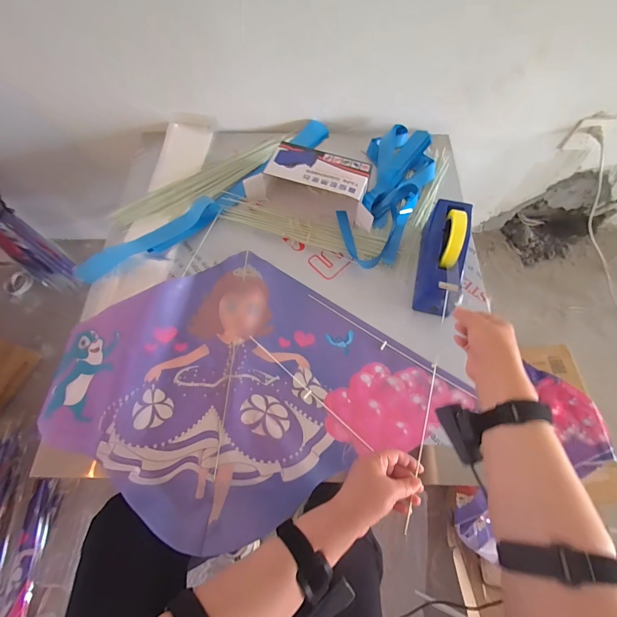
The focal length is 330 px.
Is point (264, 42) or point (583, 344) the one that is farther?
point (583, 344)

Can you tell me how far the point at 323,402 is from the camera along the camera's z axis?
559mm

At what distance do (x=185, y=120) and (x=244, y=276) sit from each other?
1.527 feet

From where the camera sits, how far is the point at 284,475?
1.675 feet

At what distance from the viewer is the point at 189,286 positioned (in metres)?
0.640

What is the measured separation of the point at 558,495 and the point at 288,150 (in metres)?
0.709

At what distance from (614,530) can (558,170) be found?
3.311 ft

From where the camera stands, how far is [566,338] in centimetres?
106.0

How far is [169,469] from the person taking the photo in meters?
0.517

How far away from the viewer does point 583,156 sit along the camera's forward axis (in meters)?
0.930

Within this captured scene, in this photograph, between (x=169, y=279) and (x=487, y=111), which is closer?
(x=169, y=279)

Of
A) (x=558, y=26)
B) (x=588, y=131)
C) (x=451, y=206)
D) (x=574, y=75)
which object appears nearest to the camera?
(x=451, y=206)

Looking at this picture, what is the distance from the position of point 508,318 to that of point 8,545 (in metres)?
1.553

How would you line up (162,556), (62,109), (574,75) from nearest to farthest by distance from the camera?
(162,556), (574,75), (62,109)

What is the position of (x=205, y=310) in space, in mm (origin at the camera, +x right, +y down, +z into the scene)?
(-199, 4, 626)

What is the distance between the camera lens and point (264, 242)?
691 millimetres

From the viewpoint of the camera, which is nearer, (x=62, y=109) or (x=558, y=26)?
(x=558, y=26)

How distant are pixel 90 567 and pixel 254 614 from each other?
0.291 m

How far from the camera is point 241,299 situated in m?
0.640

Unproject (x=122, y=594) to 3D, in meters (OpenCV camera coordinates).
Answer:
(-0.259, 0.398, 0.453)

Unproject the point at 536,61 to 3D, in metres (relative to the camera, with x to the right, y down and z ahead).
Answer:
(0.509, -0.549, 0.725)

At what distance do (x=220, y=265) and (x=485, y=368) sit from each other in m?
0.506

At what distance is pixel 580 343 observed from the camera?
1052 millimetres
